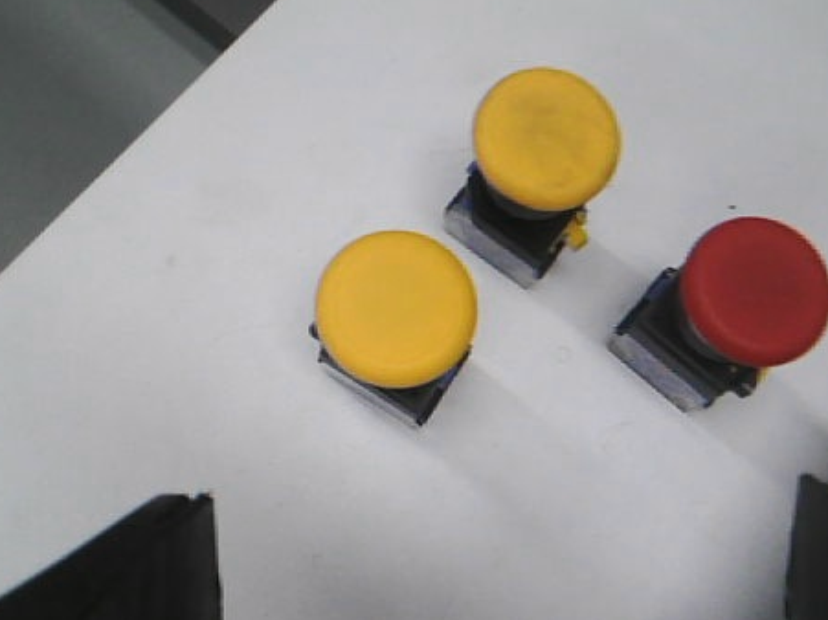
Operator: Going left to right through the image, is the red button at (753, 281) the first of the red button at (753, 281) and the yellow button at (395, 298) you would count?
[1] yes
[2] no
Robot: [2]
Operator: If the image were wrongly displayed as its mirror image, which way would one look from the yellow button at (395, 298) to find the red button at (753, 281), left or right?
[1] right
[2] left
Robot: [2]
